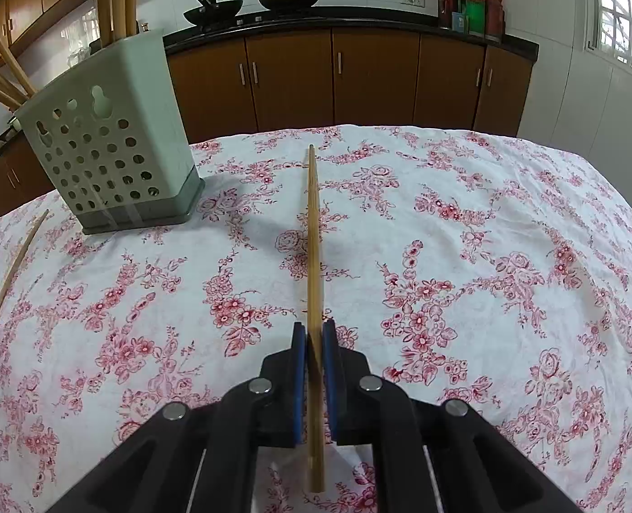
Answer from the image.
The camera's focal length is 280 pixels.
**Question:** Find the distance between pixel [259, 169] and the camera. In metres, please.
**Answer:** Approx. 0.238 m.

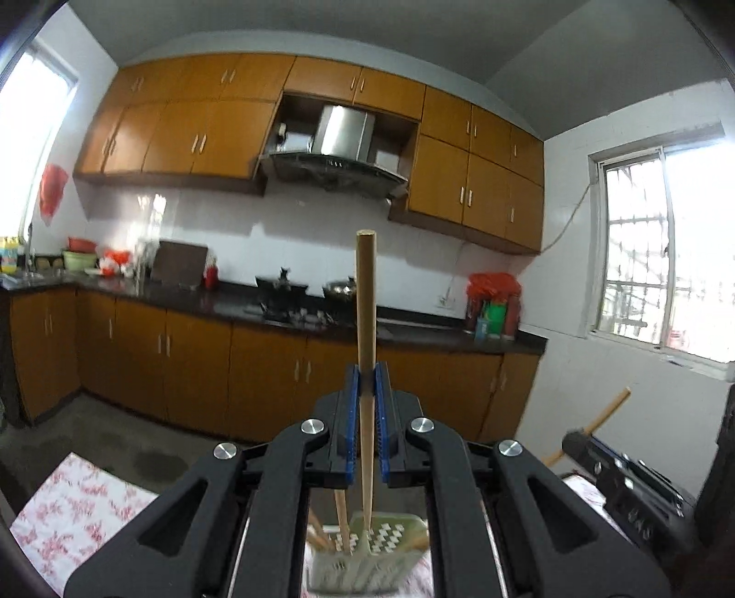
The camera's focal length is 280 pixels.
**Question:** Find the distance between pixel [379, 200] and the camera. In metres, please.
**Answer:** Approx. 1.931 m.

